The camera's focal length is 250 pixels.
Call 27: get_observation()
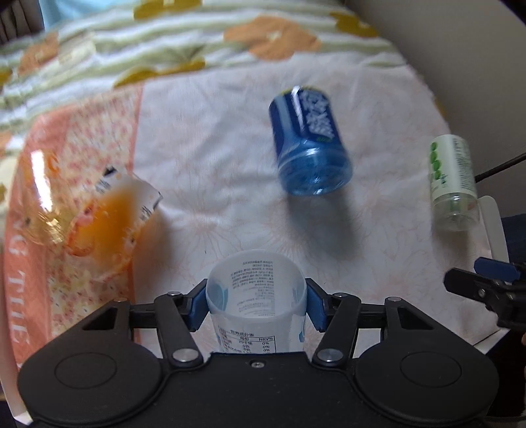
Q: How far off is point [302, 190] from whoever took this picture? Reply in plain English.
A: The camera sees point [302, 190] at a depth of 216 millimeters.
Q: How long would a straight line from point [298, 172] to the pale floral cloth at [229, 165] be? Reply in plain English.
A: Between point [298, 172] and the pale floral cloth at [229, 165], the distance is 76 millimeters.
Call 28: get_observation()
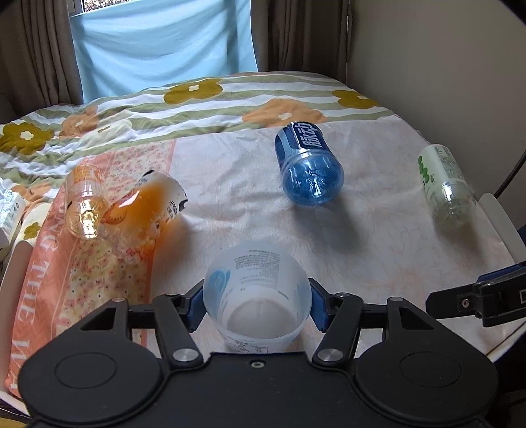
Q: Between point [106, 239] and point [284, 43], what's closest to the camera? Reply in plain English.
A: Of point [106, 239] and point [284, 43], nearest the camera position is point [106, 239].
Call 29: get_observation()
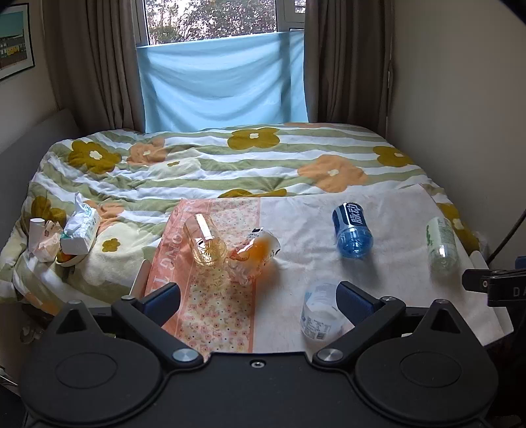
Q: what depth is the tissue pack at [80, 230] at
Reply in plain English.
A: From the lens, the tissue pack at [80, 230] is about 625 millimeters away.
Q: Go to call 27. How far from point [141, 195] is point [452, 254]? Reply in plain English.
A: Straight-line distance, point [452, 254] to point [141, 195]: 339 millimeters.
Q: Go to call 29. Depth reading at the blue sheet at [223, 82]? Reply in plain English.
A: The distance from the camera to the blue sheet at [223, 82] is 1403 millimeters.
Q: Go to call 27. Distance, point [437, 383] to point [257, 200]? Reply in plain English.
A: Point [257, 200] lies at a distance from point [437, 383] of about 201 millimeters.
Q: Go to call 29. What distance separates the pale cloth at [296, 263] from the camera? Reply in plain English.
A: From the lens, the pale cloth at [296, 263] is about 416 millimeters away.
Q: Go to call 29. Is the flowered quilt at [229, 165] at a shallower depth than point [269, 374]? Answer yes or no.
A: No
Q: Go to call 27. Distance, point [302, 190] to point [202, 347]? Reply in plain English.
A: Point [302, 190] and point [202, 347] are 162 millimeters apart.
